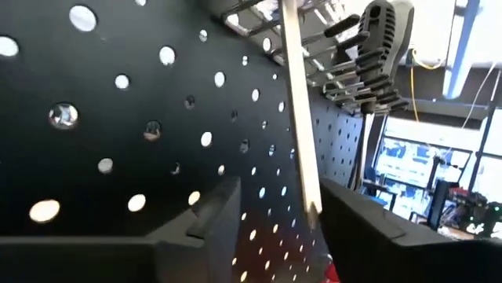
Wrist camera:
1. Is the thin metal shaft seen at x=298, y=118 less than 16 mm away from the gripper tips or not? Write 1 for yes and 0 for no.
0
